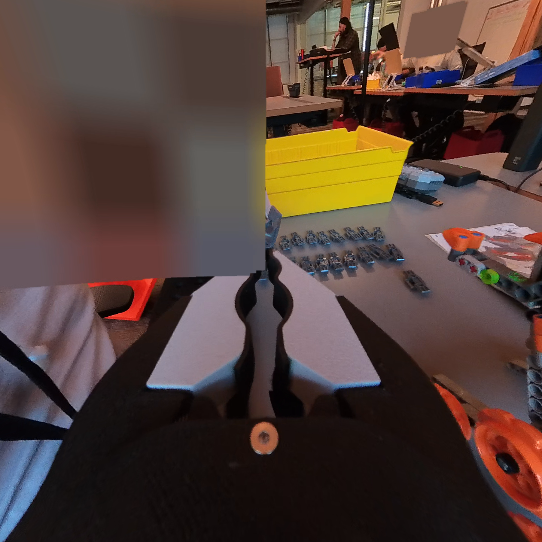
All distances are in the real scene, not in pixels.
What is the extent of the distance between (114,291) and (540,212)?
29.11 inches

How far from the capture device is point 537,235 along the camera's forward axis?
0.169 meters

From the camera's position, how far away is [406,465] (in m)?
0.047

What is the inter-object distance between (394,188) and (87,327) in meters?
0.502

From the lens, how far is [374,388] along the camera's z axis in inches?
2.52

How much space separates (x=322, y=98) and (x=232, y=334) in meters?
1.927

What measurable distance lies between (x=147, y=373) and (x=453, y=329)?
0.876 ft

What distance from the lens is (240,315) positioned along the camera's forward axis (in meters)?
0.088

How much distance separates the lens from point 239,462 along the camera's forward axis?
0.153 ft

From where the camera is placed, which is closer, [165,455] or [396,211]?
[165,455]

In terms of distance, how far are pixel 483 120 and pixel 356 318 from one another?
383.4 cm

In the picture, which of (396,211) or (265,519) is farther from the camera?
(396,211)

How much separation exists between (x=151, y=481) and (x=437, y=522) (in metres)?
0.050

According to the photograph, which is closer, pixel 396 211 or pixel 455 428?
pixel 455 428

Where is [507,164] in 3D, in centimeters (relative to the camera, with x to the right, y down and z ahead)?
(50.6, -22.7, 52.3)

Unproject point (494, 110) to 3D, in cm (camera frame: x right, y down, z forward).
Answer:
(153.5, -110.3, 167.8)

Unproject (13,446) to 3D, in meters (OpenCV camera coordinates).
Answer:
(-0.168, 0.114, 0.156)

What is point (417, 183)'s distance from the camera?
44.7 cm

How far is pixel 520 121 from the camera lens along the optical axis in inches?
89.12

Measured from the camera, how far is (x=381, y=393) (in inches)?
2.47

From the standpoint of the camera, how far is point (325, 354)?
72 millimetres
